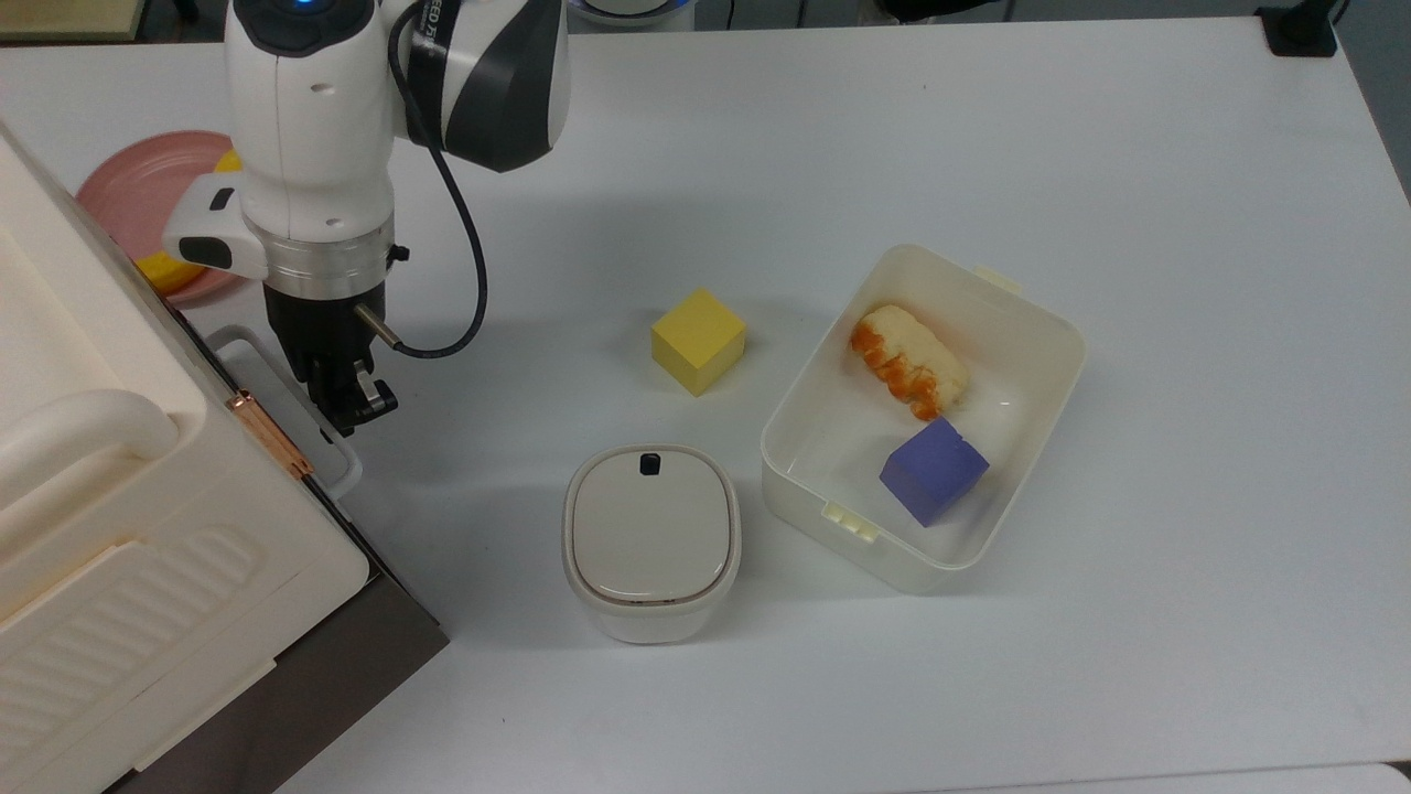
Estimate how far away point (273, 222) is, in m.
0.558
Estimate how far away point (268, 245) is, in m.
0.572
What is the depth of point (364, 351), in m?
0.662
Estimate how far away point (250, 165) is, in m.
0.533
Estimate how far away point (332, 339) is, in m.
0.637
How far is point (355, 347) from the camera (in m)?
0.652
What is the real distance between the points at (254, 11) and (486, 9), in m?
0.140
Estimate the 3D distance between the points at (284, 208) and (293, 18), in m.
0.108
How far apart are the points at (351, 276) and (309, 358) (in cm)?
12.7
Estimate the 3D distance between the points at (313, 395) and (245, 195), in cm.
20.1
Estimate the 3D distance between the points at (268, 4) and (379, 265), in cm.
16.6
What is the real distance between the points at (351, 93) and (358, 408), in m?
0.237
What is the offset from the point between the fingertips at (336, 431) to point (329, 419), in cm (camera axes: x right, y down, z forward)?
0.5, -1.0, -3.0
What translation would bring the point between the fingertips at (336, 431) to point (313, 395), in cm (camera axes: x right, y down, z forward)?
-0.3, -2.8, -3.7
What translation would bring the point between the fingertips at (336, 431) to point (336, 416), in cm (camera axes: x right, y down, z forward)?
2.0, -1.3, -5.4
